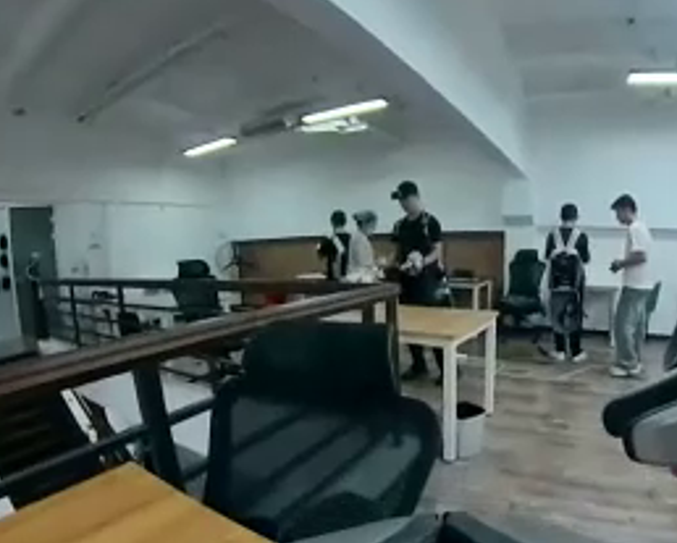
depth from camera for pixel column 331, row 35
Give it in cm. 171.3
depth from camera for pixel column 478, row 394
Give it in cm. 294.7
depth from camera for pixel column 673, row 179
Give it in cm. 369.8
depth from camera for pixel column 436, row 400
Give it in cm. 290.9
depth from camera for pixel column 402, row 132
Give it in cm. 553.6
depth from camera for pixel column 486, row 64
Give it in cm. 320.7
